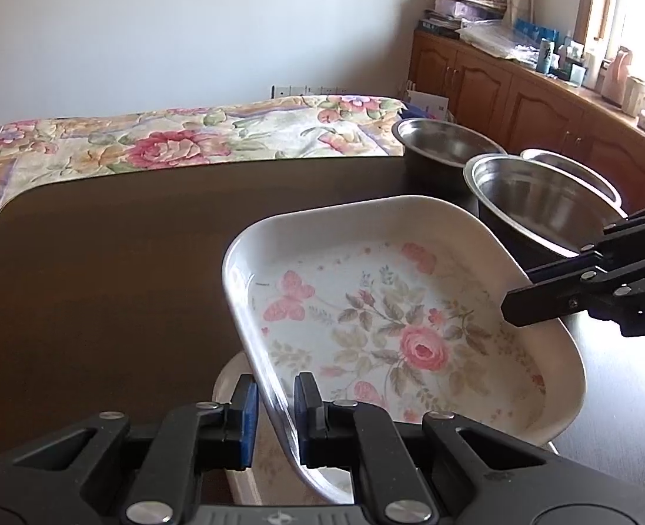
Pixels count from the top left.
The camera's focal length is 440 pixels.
Of the spot at pixel x=163, y=315 and the spot at pixel x=505, y=122, the one nearer the lens is the spot at pixel x=163, y=315.
Measured from the camera, the spot at pixel x=234, y=68 is 77 inches away.
Along the camera's viewing axis, the spot at pixel x=524, y=323 is 8 inches out.
